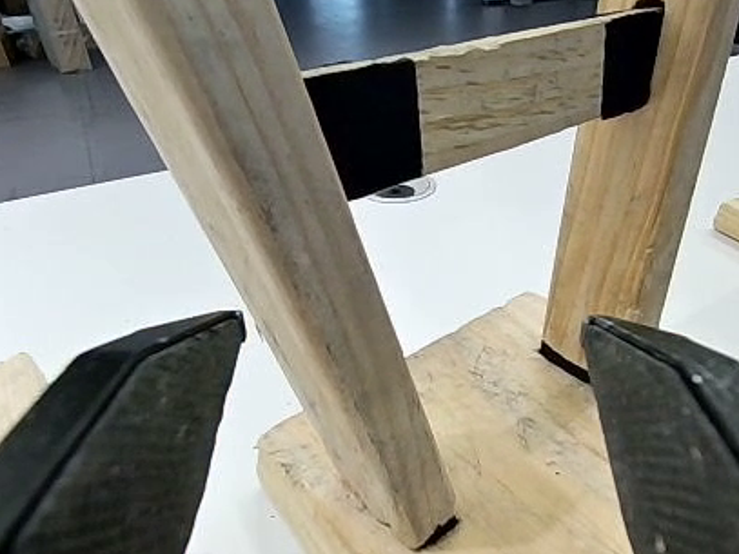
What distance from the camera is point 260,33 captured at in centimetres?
8.5

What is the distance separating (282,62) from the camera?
88 millimetres

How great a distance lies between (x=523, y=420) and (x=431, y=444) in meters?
0.058

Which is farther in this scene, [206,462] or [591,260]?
[591,260]

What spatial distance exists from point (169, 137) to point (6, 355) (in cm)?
23.6

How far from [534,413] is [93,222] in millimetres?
332

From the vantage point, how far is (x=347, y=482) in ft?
0.527

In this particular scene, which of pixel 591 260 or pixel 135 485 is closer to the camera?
pixel 135 485

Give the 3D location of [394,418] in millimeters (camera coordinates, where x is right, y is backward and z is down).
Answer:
(6, -124, 32)

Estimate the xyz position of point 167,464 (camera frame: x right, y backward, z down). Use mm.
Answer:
(-26, -75, 25)

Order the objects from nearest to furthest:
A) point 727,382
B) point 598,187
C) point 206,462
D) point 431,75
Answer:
point 727,382 → point 206,462 → point 431,75 → point 598,187

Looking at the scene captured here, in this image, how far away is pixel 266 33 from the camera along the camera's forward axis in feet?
0.279

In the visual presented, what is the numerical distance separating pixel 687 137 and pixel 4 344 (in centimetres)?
30.6

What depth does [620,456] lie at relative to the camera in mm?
80

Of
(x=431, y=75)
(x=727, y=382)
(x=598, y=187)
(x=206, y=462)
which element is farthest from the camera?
(x=598, y=187)

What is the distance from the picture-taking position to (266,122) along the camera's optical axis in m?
0.089

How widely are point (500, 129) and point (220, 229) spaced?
0.218 ft

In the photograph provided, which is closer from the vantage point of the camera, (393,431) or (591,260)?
(393,431)

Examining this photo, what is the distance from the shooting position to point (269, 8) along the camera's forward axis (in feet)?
0.277

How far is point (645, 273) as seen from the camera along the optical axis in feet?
0.557

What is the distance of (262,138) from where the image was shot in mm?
90

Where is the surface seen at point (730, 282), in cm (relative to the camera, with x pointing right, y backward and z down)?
(19.4, -27.8, 0.3)

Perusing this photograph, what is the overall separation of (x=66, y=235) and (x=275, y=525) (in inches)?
10.92
